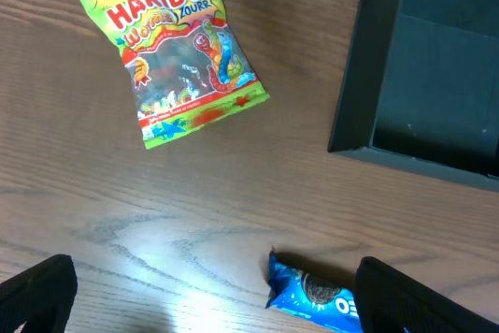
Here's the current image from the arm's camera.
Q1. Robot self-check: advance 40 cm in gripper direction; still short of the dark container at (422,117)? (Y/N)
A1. N

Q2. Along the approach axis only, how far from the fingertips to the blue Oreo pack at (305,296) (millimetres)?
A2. 142

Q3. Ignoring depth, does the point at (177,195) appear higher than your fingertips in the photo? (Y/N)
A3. Y

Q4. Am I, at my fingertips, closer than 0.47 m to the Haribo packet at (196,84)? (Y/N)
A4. Y

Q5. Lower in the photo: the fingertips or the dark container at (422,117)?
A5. the fingertips

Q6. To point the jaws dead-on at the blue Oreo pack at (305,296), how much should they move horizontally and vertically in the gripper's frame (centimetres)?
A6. 9.3 right and 17.8 down

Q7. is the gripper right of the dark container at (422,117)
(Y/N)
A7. N

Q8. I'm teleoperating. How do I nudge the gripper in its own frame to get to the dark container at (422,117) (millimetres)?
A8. 243 right, 31 down and 265 forward

